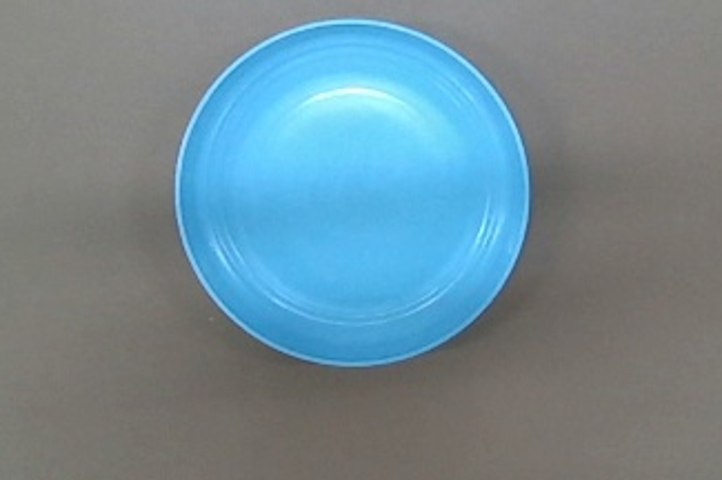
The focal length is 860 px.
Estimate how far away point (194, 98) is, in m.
0.494
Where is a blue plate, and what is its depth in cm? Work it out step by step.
Position in the image: (354, 174)
Edges: (176, 193), (527, 193)
Apparent size = 527 - 176 = 351 px
Actual size ~ 19.6 cm
Distance = focal length * actual size / apparent size = 860 * 19.6 / 351 = 48.0 cm
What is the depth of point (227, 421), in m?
0.527
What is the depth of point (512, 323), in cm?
52.1
